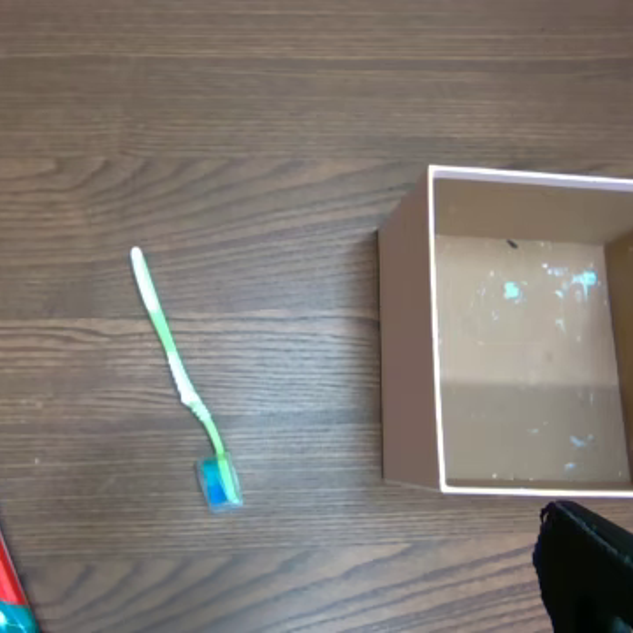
In image coordinates, the box near (567, 392) lies on the following side of the gripper: right.
Best lateral move for the gripper to clear the toothpaste tube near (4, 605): right.
Vertical direction in the photo, the toothpaste tube to the box near (567, 392): up.
